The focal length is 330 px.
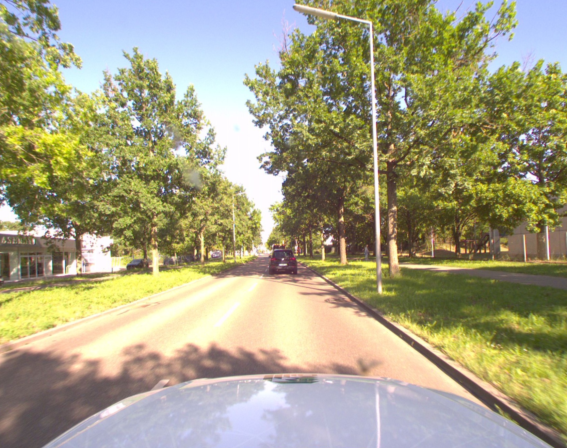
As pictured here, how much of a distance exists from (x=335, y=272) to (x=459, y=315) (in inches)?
462

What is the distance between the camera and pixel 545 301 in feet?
24.1

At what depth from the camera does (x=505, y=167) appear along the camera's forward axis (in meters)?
22.4

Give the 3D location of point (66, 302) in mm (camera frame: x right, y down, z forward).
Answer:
(-6748, 2424, 10174)

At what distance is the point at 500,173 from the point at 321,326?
25344 mm

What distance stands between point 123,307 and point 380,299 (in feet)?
24.8

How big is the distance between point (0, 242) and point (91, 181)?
27521 mm

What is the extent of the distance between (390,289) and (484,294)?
2.55m

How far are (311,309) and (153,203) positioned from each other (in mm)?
12591

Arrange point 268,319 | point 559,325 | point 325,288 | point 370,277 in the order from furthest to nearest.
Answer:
point 370,277
point 325,288
point 268,319
point 559,325

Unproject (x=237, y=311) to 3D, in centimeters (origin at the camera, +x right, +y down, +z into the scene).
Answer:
(-118, 221, 831)

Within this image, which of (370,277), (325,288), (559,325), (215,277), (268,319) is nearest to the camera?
(559,325)

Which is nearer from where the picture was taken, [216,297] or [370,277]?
[216,297]

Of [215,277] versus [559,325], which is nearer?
[559,325]

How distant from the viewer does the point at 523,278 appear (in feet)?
38.7

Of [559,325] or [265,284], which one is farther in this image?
[265,284]

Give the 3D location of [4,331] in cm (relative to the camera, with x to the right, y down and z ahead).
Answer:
(-543, 208, 634)

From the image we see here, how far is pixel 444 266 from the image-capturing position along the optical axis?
64.8ft

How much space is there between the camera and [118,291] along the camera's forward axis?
1208 cm

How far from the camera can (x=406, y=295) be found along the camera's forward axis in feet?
29.5

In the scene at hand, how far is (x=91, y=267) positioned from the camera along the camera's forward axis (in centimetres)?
5229

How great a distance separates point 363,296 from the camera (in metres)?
9.36

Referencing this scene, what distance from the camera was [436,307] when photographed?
292 inches
